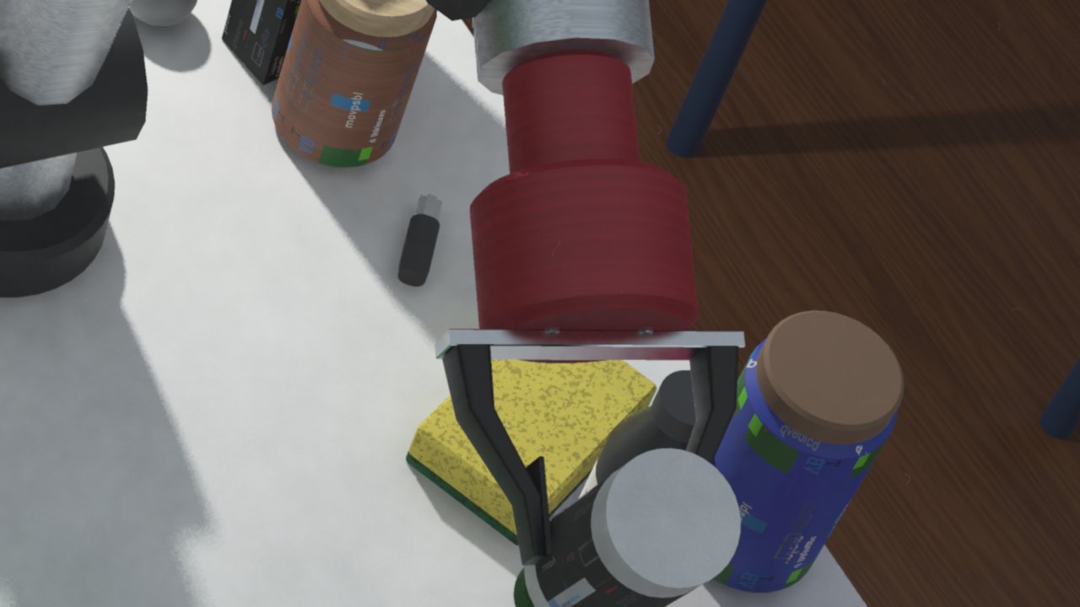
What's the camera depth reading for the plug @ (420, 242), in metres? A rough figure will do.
1.6m
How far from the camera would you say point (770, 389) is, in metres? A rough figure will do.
1.4m
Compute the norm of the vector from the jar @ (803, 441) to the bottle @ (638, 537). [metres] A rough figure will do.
0.4m
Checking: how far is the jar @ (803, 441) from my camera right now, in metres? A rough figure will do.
1.4m
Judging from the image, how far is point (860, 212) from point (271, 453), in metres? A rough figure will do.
1.2m
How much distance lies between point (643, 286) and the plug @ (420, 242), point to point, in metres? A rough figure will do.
0.5m
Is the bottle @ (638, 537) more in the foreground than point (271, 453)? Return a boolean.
True
